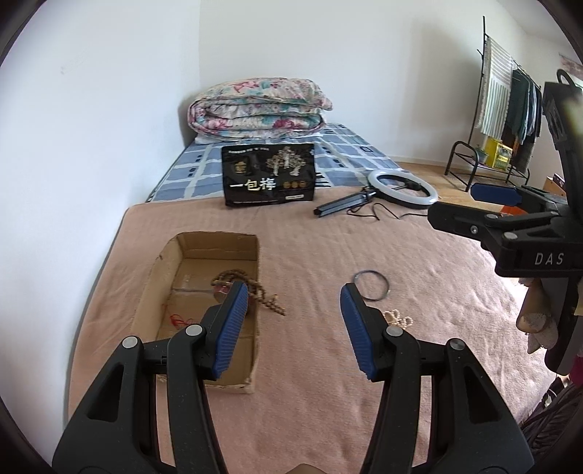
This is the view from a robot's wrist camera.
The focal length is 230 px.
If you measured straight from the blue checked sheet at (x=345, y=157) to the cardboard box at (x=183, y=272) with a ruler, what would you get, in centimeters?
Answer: About 79.8 centimetres, straight-line.
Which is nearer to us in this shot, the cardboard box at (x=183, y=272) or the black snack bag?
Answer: The closer one is the cardboard box.
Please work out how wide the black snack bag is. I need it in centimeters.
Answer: Maybe 14.8 centimetres.
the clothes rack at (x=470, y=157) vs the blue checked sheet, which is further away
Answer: The clothes rack lies farther out.
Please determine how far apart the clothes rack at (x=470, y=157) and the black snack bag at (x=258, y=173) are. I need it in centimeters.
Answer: That's roughly 212.1 centimetres.
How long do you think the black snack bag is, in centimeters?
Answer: Around 23.2 centimetres long.
